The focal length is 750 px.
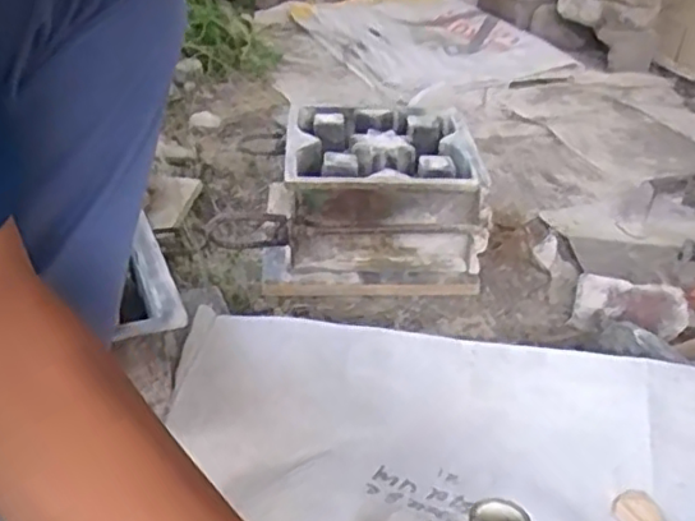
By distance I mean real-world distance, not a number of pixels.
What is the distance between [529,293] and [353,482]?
356mm

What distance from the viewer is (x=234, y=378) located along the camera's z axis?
0.69m

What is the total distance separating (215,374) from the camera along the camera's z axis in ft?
2.26

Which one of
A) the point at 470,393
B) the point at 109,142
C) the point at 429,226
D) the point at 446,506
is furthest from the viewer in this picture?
the point at 429,226

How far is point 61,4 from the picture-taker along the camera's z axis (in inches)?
16.99

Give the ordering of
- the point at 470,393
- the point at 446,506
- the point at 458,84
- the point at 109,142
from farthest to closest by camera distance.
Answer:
the point at 458,84
the point at 470,393
the point at 446,506
the point at 109,142

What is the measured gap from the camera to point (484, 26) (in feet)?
5.31

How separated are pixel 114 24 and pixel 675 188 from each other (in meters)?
0.79

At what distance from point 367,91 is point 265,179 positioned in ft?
1.21

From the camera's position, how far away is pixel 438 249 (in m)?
0.87

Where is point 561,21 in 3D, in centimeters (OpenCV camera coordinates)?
(45.0, -50.4, 158.8)

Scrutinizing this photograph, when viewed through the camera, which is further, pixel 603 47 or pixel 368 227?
pixel 603 47

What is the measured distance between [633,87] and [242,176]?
81.9 centimetres

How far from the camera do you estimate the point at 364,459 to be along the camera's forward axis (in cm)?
65.8

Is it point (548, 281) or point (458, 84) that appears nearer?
point (548, 281)

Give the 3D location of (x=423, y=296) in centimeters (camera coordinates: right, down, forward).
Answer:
(8.7, 4.2, 86.0)

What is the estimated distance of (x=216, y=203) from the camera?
1.03m

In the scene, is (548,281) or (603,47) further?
(603,47)

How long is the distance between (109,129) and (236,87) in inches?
36.20

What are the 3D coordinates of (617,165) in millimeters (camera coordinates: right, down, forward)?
(430, -151, 1197)

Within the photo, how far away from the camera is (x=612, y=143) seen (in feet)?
4.15

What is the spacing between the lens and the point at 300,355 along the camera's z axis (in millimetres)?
719

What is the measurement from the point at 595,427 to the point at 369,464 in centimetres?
21.1
